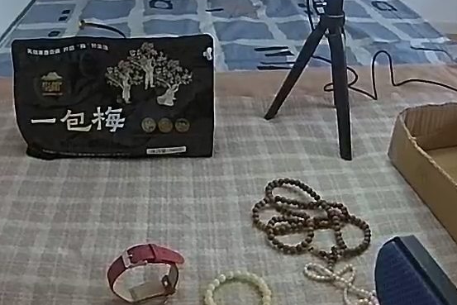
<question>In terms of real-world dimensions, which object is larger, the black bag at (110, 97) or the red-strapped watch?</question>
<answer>black bag</answer>
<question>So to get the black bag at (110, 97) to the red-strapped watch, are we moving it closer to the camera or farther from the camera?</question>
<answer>closer</answer>
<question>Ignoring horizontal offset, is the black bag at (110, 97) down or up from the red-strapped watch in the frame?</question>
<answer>up</answer>
